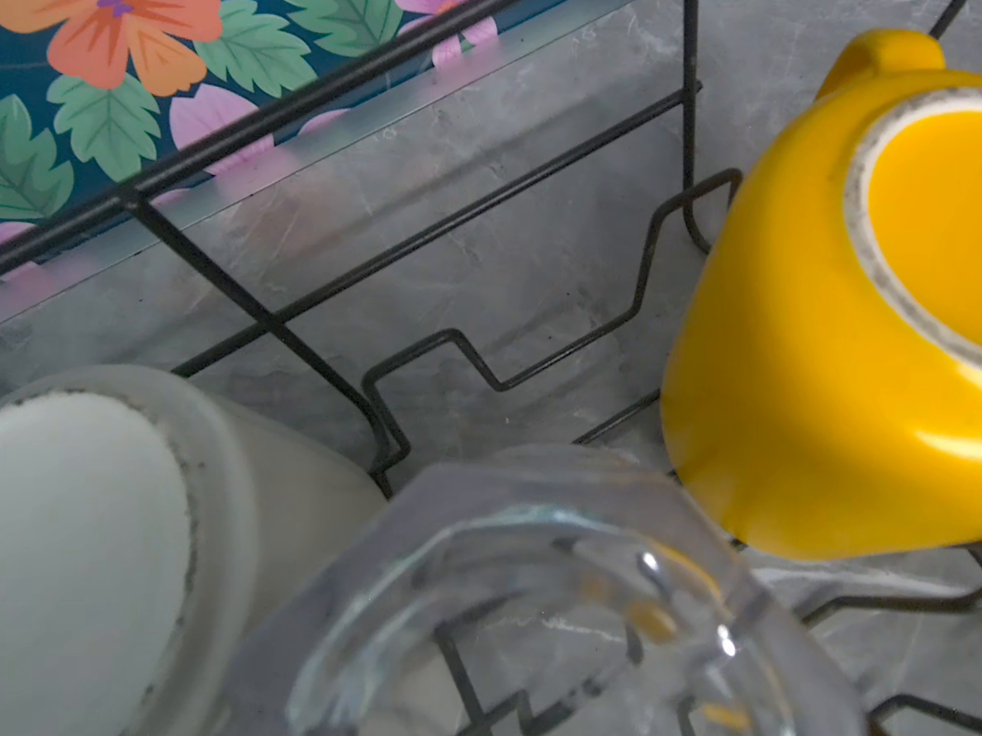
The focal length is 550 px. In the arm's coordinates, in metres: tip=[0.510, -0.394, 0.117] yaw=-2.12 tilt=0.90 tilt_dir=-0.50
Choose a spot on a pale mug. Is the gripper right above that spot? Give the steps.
Pale mug: at (9, 591)
Spot straight below the gripper: (570, 635)
Gap right in the picture ≈ -0.093 m
Gap up in the picture ≈ 0.011 m
Picture right, in the arm's axes = (cos(yaw), sin(yaw)) = (cos(-2.12), sin(-2.12)) = (-0.522, -0.853)
Picture up, in the arm's axes = (-sin(yaw), cos(yaw)) = (0.853, -0.522)
Move = gap right × picture right + gap up × picture up = -0.093 × (-0.522, -0.853) + 0.011 × (0.853, -0.522) = (0.058, 0.074) m
Goal = tip + move = (0.510, -0.394) + (0.058, 0.074) = (0.568, -0.320) m
Distance to move = √(0.058² + 0.074²) = 0.094 m
Lined up (within 0.02 m)? 0.094 ≥ 0.02, so no
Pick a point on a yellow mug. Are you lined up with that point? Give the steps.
Yellow mug: at (953, 318)
Spot straight below the gripper: (570, 635)
Gap right in the picture ≈ 0.063 m
Gap up in the picture ≈ 0.043 m
Picture right, in the arm's axes = (cos(yaw), sin(yaw)) = (cos(-2.12), sin(-2.12)) = (-0.522, -0.853)
Picture up, in the arm's axes = (-sin(yaw), cos(yaw)) = (0.853, -0.522)
Move = gap right × picture right + gap up × picture up = 0.063 × (-0.522, -0.853) + 0.043 × (0.853, -0.522) = (0.004, -0.076) m
Goal = tip + move = (0.510, -0.394) + (0.004, -0.076) = (0.514, -0.470) m
Distance to move = √(0.004² + (-0.076)²) = 0.076 m
Lined up (within 0.02 m)? 0.076 ≥ 0.02, so no
